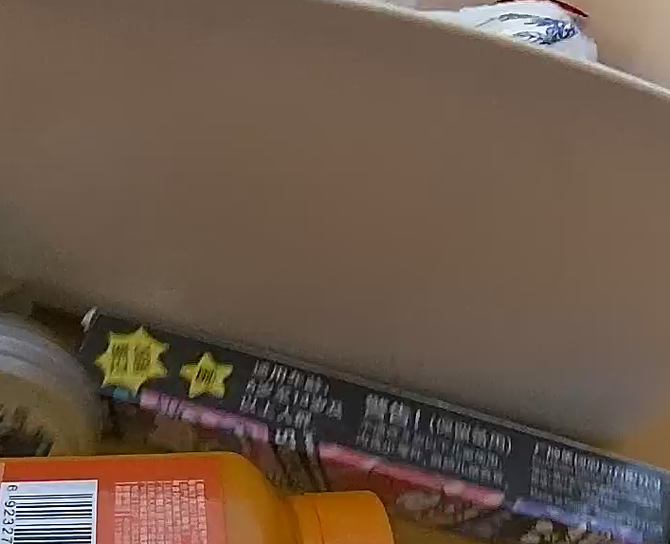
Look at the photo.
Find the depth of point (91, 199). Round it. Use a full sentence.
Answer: The depth of point (91, 199) is 17 centimeters.
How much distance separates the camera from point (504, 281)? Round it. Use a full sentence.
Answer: The camera is separated from point (504, 281) by 16 centimeters.
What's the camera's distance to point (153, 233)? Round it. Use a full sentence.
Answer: Along the camera's viewing axis, point (153, 233) is 17 centimeters out.
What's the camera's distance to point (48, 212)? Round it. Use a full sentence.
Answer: Seen from the camera, point (48, 212) lies at a depth of 17 centimeters.
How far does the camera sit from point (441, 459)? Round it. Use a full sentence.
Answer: The depth of point (441, 459) is 16 centimeters.
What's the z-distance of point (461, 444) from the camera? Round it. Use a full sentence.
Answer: The distance from the camera to point (461, 444) is 16 centimeters.
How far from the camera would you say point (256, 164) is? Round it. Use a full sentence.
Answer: Relative to the camera, point (256, 164) sits at a depth of 15 centimeters.
